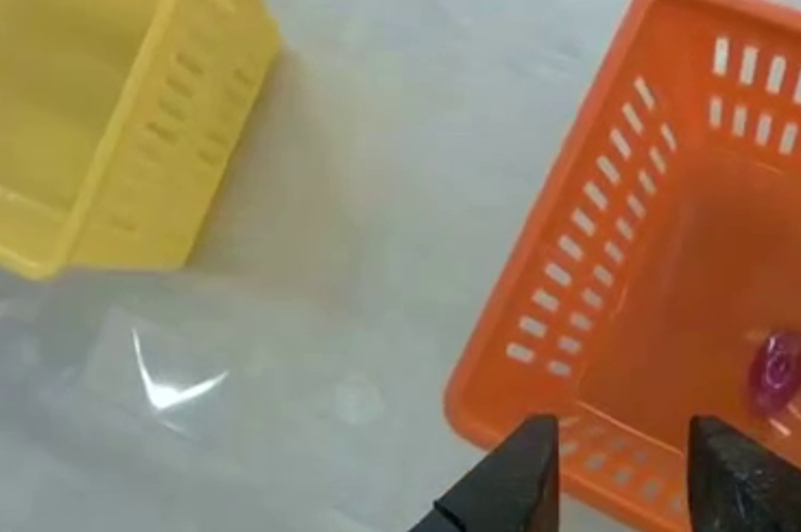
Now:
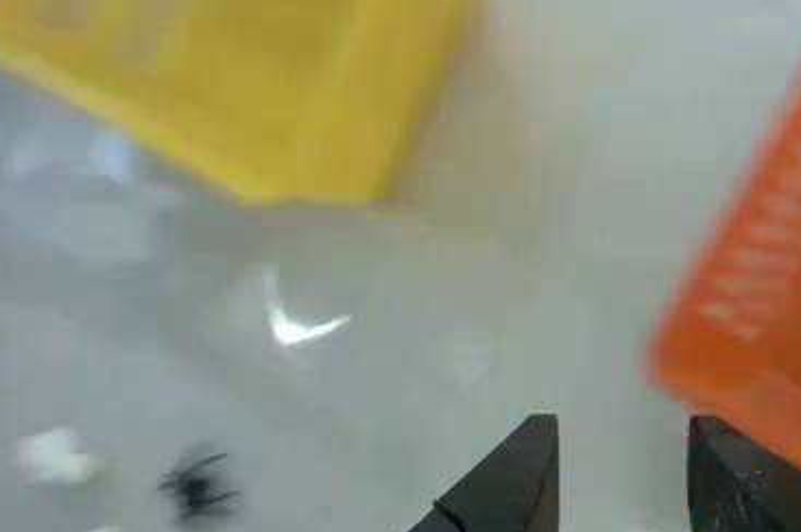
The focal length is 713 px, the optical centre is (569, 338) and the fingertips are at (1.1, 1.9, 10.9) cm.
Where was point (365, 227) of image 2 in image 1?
[175, 295]
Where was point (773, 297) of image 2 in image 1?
[577, 336]
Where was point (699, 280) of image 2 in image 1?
[500, 321]
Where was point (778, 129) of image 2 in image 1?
[565, 171]
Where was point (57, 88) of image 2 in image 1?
out of view
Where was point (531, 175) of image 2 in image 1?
[346, 230]
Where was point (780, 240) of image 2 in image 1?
[579, 279]
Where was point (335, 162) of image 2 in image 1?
[123, 231]
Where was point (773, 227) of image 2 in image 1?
[571, 267]
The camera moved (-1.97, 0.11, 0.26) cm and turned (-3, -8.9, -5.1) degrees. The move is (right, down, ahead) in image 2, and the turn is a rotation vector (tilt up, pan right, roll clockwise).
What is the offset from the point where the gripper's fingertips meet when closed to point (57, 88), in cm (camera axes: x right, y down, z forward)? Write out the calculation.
Match in image 1: out of view, so can't triangulate
Estimated depth ≈ 23.2 cm
Right of the camera ≈ -16.9 cm
Down from the camera ≈ -8.3 cm
From the fingertips = (right, down, depth) − fingertips = (-16.9, -8.3, 23.2) − (1.1, 1.9, 10.9) = (-18.0, -10.2, 12.3) cm
If I closed now, would that point be between the fingertips? no
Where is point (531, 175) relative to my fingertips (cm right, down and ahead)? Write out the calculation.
Match in image 1: (346, 230)
Lens distortion: small
With the camera's turn undone = (346, 230) rotated by (3, 8.9, 5.1) degrees = (473, 182)
Parallax in x = 473 − 531 = -58 px
Pixels from centre = 473 − 569 = -96 px
Depth = (focal length × move right − pixels from centre × move ahead) / parallax = (713 × (-1.97) − (-96) × 0.26) / (-58) = (-1404.61 − (-24.96)) / (-58) = -1379.65 / (-58) = 23.8 cm
Right of the camera = (x − centre x) × depth / focal length = (531 − 569) × 23.8 / 713 = -1.3 cm
Down from the camera = (y − centre y) × depth / focal length = (175 − 338) × 23.8 / 713 = -5.4 cm
From the fingertips = (right, down, depth) − fingertips = (-1.3, -5.4, 23.8) − (1.1, 1.9, 10.9) = (-2.4, -7.3, 12.9) cm
If I closed now, would that point be between the fingertips? no
